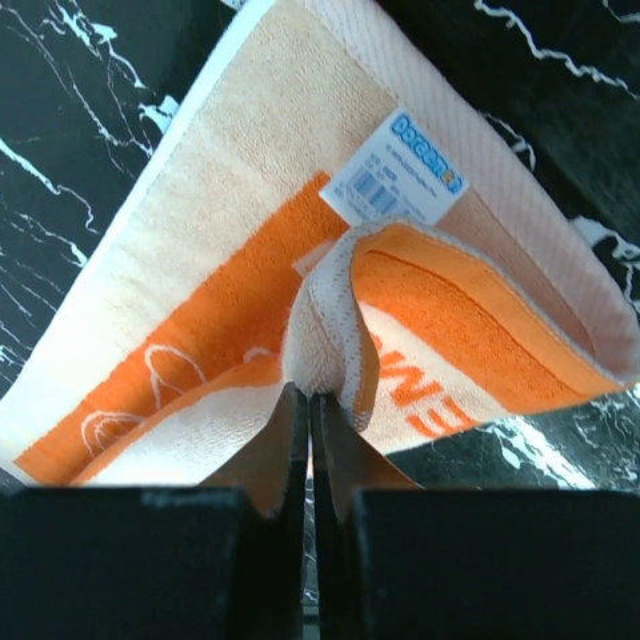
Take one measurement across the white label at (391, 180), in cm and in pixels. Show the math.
Real size: about 3.5 cm
Opposite edges: (357, 149), (435, 222)
Apparent size = sqrt((435 - 357)^2 + (222 - 149)^2) = 107 px
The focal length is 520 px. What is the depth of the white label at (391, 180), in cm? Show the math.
Depth = focal length * real size / apparent size = 520 * 3.5 / 107 = 17.0 cm
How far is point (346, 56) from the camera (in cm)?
15.5
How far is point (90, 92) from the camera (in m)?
0.208
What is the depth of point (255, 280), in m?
0.236
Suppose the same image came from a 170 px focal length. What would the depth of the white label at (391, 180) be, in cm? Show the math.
Depth = focal length * real size / apparent size = 170 * 3.5 / 107 = 5.6 cm
